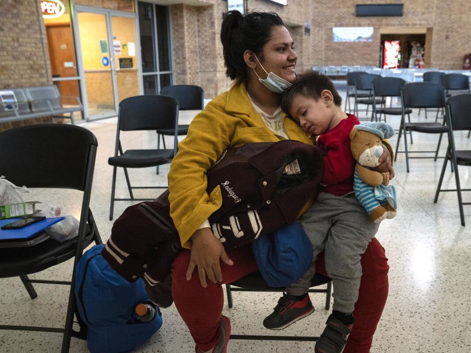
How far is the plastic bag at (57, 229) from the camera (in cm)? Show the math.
Opposite edges: (49, 204), (70, 239)
True span across the view ≈ 16.3 cm
Span in the image = √((70 - 49)² + (239 - 204)²) = 41 px
Focal length ≈ 410 px
Depth = focal length × true span / span in the image = 410 × 16.3 / 41 = 163.0 cm
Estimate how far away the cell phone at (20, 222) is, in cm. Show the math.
Opposite edges: (1, 228), (45, 217)
True span across the view ≈ 17.0 cm
Span in the image = √((45 - 1)² + (228 - 217)²) = 45 px
Depth = focal length × true span / span in the image = 410 × 17.0 / 45 = 154.9 cm
